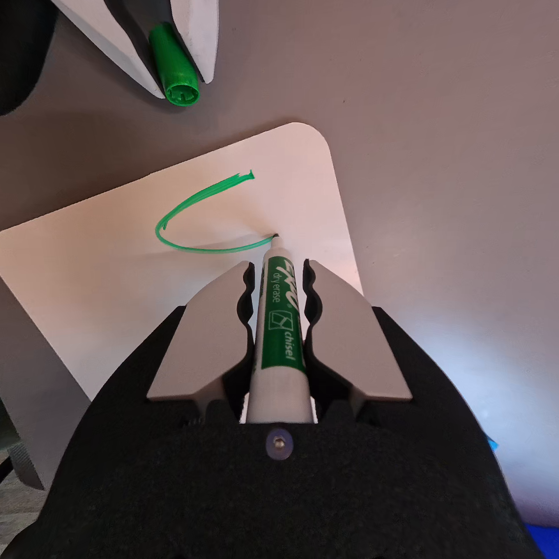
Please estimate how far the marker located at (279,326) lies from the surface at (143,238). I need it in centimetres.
12.4
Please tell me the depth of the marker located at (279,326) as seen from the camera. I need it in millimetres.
81
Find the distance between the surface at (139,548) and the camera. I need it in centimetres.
3.7
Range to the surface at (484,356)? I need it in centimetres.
19.1
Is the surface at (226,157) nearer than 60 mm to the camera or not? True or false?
False.
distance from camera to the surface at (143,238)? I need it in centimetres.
15.5
